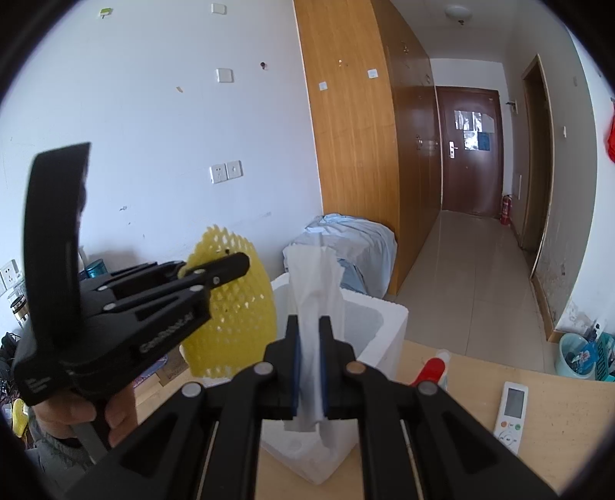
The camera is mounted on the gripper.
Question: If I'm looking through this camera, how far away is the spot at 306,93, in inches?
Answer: 52.1 inches

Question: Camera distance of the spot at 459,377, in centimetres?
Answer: 27.9 centimetres

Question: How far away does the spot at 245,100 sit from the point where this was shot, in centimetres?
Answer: 100.1 centimetres

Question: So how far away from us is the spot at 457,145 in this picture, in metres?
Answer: 2.714 metres

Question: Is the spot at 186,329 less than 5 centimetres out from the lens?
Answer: no

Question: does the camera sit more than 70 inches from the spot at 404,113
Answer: no

